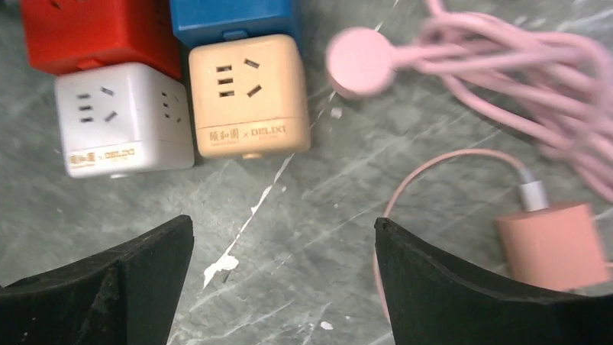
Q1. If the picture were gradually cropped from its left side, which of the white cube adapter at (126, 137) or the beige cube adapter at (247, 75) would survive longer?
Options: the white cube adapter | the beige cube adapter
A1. the beige cube adapter

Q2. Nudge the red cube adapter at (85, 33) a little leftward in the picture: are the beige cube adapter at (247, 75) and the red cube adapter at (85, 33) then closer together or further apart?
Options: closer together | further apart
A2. further apart

